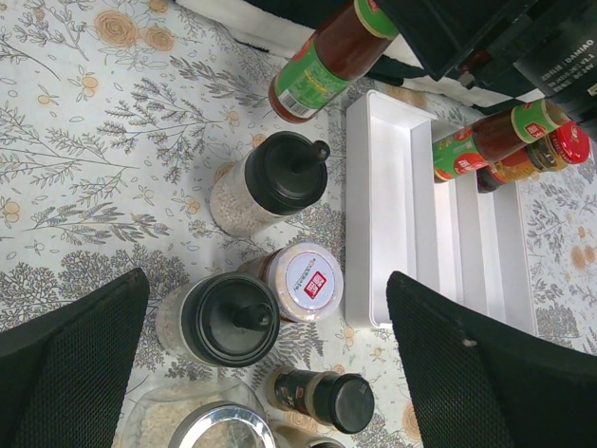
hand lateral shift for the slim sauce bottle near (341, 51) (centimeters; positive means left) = -5.3
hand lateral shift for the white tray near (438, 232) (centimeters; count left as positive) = -21.4
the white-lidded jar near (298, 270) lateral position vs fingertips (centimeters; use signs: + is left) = -2.0
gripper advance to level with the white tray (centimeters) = 24.9
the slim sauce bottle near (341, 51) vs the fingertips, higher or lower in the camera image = higher
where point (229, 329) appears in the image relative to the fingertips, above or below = below
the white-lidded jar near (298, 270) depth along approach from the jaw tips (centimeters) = 9.0
